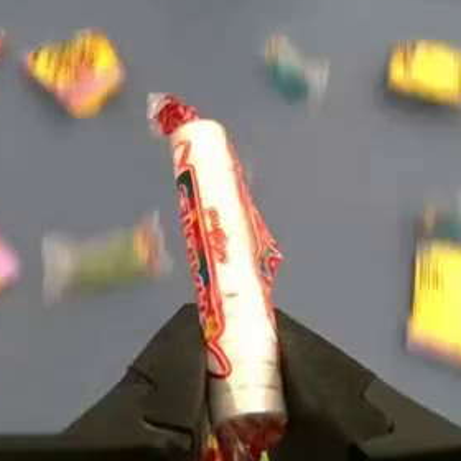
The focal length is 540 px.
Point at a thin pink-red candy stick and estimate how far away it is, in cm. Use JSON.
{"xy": [224, 338], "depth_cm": 8.4}
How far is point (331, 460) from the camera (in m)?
0.065
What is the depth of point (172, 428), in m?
0.060
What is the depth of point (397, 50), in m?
0.456
